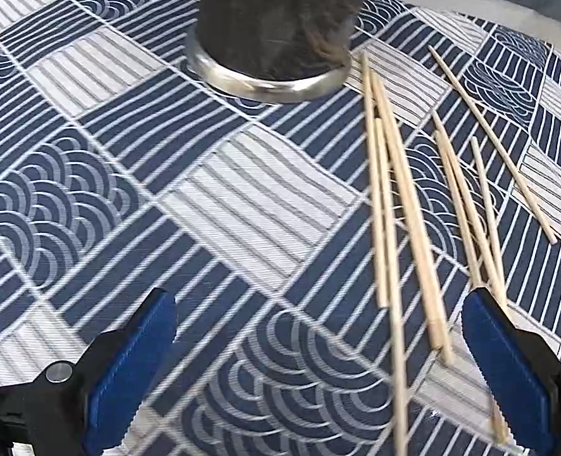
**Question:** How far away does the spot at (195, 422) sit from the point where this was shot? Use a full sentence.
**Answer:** From the lens, the spot at (195, 422) is about 5.4 inches away.

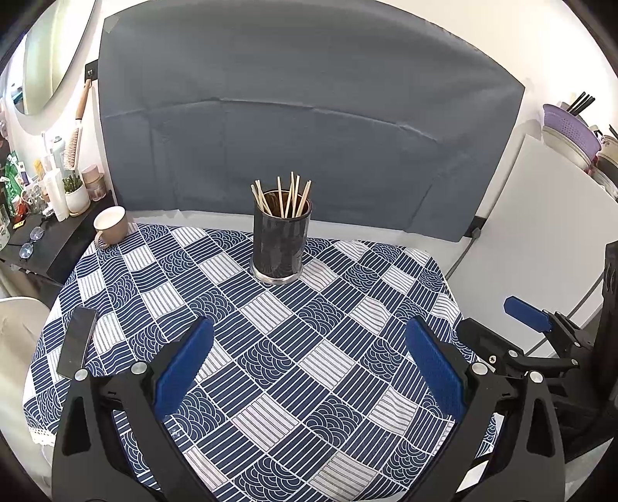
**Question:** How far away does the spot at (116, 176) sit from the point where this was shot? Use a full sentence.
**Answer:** From the lens, the spot at (116, 176) is about 19.7 inches away.

